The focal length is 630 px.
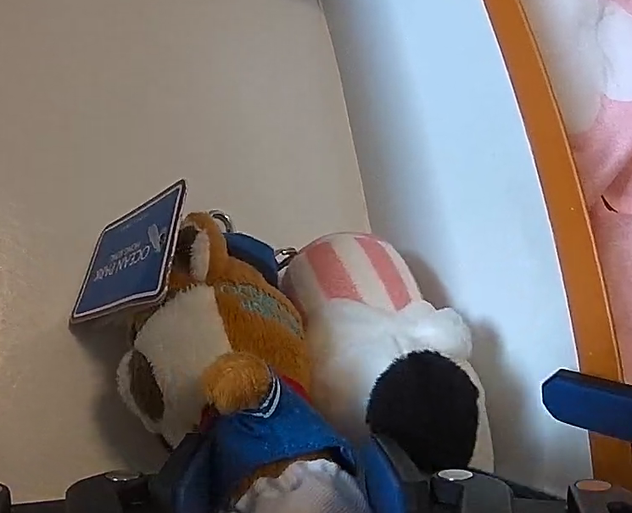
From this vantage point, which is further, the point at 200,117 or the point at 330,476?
the point at 200,117

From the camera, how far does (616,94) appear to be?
0.286 metres

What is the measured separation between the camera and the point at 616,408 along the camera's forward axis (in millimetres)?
167

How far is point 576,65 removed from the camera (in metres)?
0.285

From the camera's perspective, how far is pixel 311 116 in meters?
0.271

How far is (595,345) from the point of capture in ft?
0.605

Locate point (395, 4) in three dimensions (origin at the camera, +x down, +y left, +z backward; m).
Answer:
(-0.108, -0.034, -0.251)

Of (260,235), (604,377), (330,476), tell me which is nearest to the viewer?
(330,476)

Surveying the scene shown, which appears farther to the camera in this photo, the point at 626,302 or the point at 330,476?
the point at 626,302

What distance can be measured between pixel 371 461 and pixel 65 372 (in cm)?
11.0

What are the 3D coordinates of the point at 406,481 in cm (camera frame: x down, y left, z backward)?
(3.8, -1.6, -10.1)

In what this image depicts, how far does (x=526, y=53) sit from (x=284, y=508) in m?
0.168

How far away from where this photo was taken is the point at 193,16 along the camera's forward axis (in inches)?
9.87

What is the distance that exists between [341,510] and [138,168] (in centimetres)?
14.6

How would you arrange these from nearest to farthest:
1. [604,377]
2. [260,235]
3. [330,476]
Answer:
1. [330,476]
2. [604,377]
3. [260,235]

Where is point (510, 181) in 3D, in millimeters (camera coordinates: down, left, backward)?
(-27, -69, -215)

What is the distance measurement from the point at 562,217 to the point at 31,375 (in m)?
0.178

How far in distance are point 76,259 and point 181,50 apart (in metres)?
0.100

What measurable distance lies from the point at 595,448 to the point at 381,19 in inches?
7.61

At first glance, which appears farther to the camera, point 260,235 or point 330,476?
point 260,235

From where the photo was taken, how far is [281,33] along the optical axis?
27.7 cm

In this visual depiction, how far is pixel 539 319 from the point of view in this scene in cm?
20.6

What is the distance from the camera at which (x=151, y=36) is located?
236mm
